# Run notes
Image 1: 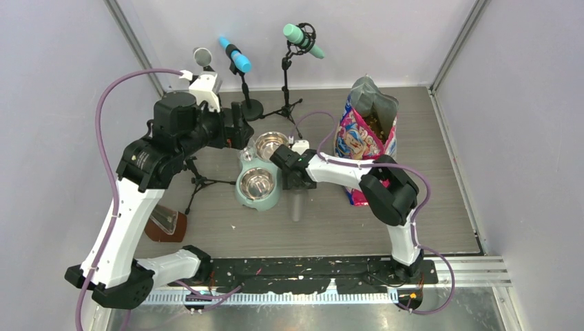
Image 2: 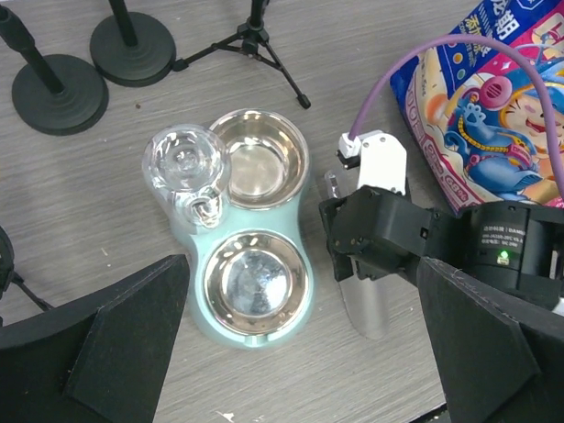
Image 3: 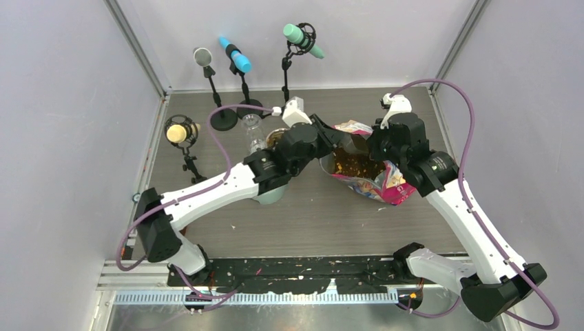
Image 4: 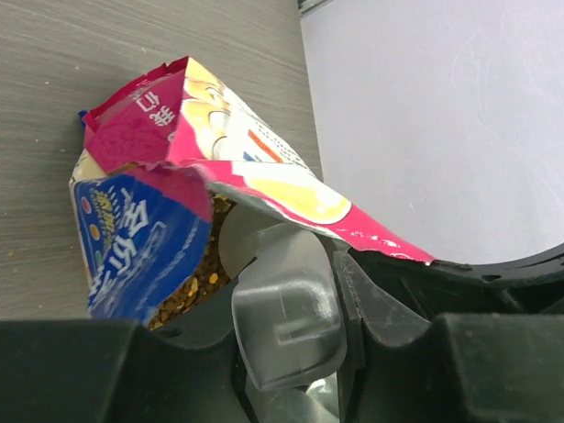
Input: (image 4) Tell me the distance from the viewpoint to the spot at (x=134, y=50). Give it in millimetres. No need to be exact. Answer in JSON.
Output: {"value_mm": 457}
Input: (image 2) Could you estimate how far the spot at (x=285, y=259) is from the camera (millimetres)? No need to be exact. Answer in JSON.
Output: {"value_mm": 489}
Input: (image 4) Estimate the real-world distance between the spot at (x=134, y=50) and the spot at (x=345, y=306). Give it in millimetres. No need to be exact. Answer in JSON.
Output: {"value_mm": 454}
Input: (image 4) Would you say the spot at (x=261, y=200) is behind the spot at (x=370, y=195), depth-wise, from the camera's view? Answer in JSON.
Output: {"value": false}
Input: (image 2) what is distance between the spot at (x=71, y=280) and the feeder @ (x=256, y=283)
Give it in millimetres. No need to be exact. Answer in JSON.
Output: {"value_mm": 218}
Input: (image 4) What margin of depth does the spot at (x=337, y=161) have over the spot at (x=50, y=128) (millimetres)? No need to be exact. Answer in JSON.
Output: {"value_mm": 356}
